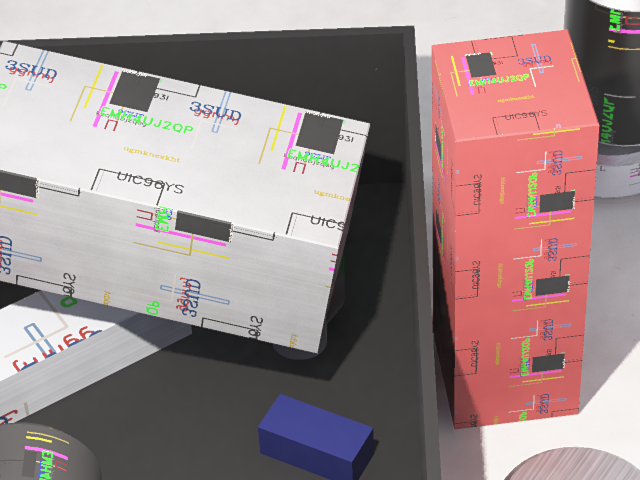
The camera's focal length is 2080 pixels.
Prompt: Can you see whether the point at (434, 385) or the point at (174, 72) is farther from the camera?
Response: The point at (174, 72)

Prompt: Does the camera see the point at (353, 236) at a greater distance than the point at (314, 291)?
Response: Yes

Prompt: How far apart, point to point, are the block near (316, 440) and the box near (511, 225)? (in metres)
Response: 0.165 meters

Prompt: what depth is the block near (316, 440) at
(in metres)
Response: 1.092 meters

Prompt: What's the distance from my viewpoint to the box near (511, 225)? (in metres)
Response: 1.018 meters

